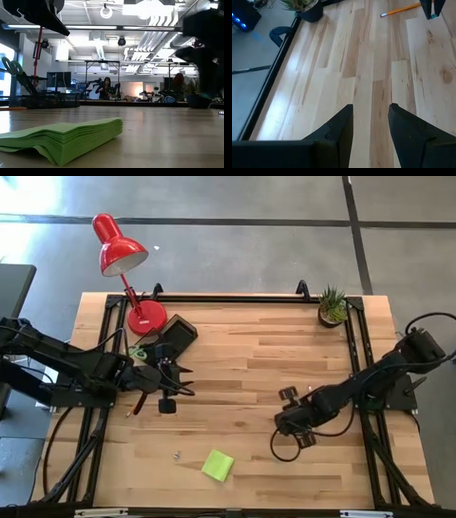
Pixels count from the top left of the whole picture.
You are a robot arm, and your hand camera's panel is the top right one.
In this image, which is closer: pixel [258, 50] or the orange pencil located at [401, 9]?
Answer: The orange pencil located at [401, 9] is nearer the lens.
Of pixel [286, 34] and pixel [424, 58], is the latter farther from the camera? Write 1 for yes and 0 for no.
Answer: 0
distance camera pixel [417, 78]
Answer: Approximately 12.0in.
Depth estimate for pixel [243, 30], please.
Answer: The camera is 124.9in from pixel [243, 30].
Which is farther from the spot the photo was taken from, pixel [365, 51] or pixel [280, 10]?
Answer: Pixel [280, 10] is farther.
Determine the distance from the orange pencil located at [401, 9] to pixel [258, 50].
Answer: Around 105.8in.
